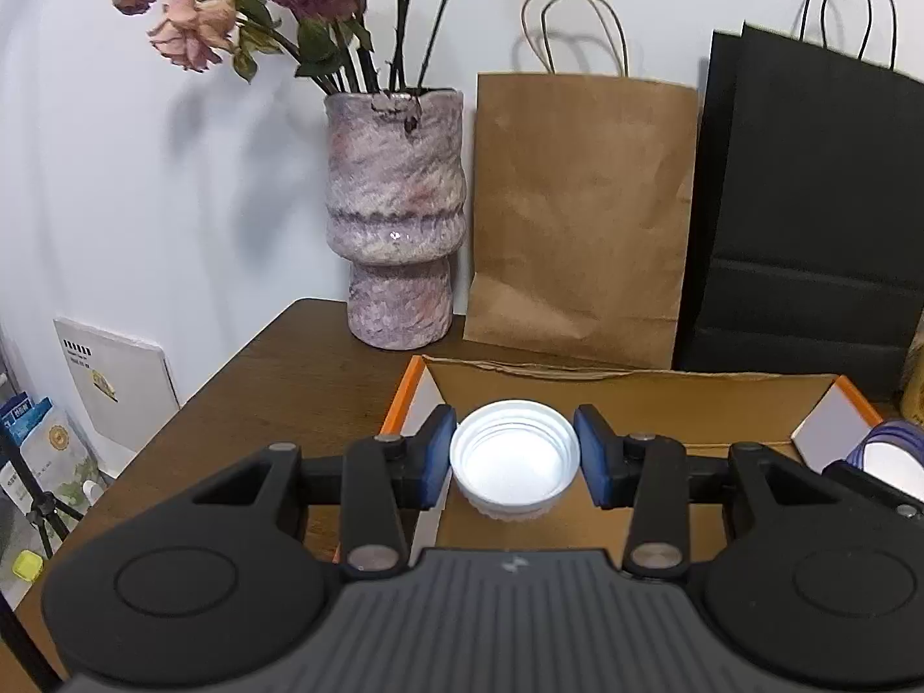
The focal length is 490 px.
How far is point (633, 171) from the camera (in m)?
0.41
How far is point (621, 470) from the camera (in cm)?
10.2
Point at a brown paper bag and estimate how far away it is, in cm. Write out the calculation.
Location: (582, 193)
Opposite edges: (474, 166), (691, 182)
Apparent span = √((691 − 474)² + (182 − 166)²) = 218 px
True span ≈ 20.5 cm
Depth = focal length × true span ÷ apparent span = 490 × 20.5 ÷ 218 = 46.1 cm
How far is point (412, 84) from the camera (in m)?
0.46
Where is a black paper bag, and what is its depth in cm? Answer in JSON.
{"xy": [828, 155], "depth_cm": 33.6}
